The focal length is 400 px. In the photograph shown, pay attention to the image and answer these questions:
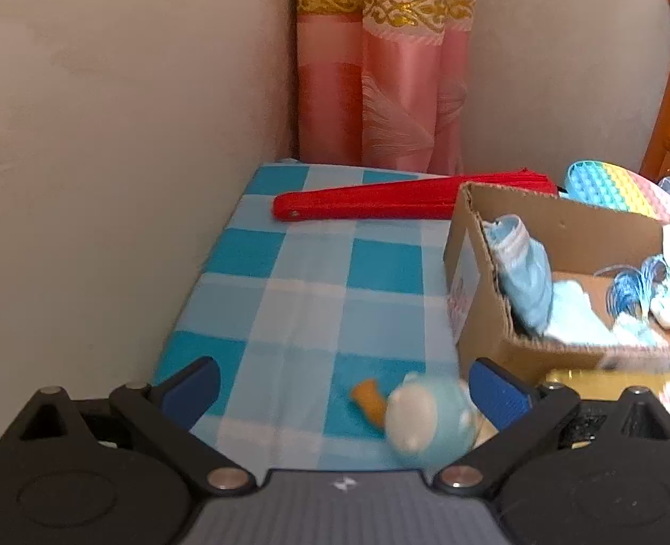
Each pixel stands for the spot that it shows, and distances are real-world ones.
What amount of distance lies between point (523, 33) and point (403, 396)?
1021 mm

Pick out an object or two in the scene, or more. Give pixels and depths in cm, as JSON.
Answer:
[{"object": "blue checked tablecloth", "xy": [296, 293], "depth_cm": 27.7}, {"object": "red folded fan", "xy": [391, 199], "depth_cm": 34.5}, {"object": "small blue plush toy", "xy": [426, 418], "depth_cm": 16.2}, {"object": "cardboard box", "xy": [562, 351], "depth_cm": 15.6}]

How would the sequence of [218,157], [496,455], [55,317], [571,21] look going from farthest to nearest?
[571,21], [218,157], [55,317], [496,455]

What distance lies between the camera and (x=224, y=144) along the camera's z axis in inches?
12.27

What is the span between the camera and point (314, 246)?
1.035ft

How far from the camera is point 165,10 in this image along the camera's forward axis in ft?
0.581

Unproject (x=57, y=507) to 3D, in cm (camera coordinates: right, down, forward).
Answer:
(-4.3, 3.6, 4.2)

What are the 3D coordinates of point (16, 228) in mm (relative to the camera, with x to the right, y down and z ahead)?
(-117, -16, 110)

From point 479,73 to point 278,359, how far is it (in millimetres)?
966

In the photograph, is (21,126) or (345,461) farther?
(345,461)

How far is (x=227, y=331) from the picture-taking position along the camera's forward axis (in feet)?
0.825

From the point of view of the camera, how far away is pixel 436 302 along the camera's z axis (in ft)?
0.895

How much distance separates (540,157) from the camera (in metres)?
1.026

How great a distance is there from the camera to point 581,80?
842mm

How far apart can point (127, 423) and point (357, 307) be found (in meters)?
0.203

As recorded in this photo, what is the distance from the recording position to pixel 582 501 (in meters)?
0.043

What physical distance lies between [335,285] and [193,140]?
5.69 inches

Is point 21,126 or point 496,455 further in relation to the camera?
point 21,126
